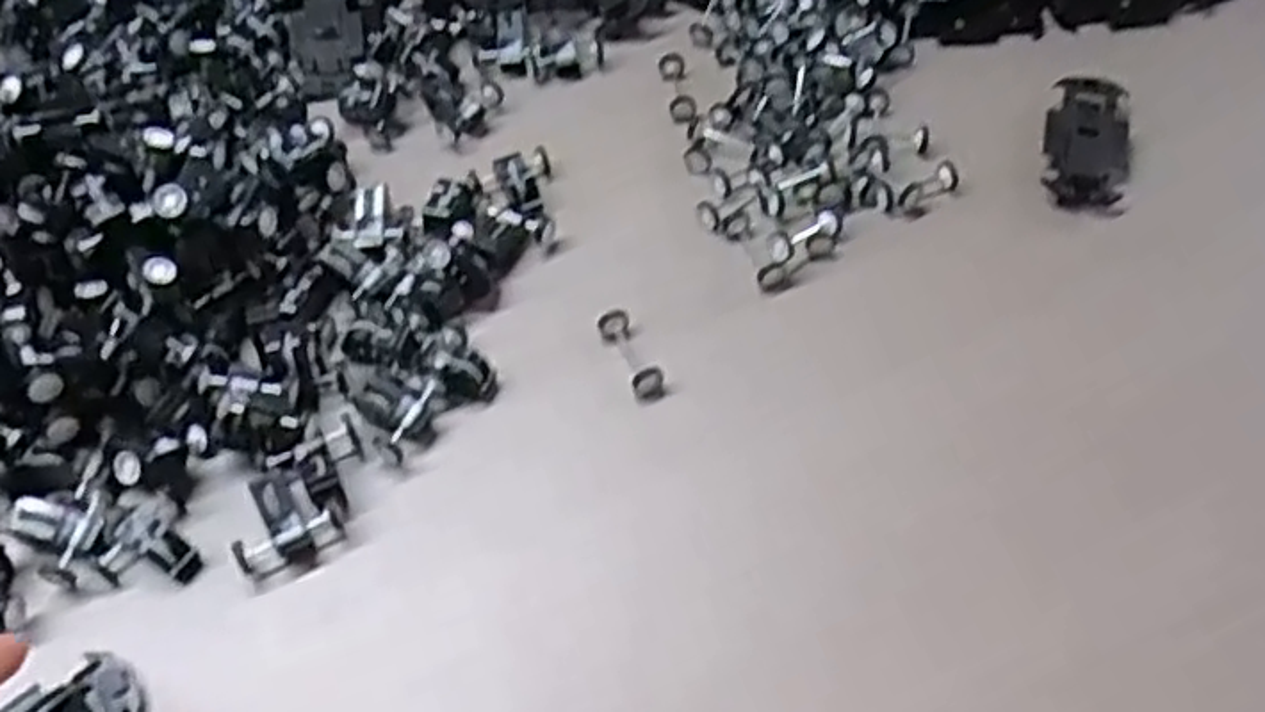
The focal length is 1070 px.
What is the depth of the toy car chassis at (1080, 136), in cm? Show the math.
Endpoints: (1086, 75), (1083, 209)
Real size ≈ 5.0 cm
Size in pixels = sqrt((1086 - 1083)^2 + (209 - 75)^2) = 134 px
Distance = focal length * real size / size in pixels = 1070 * 5.0 / 134 = 39.9 cm
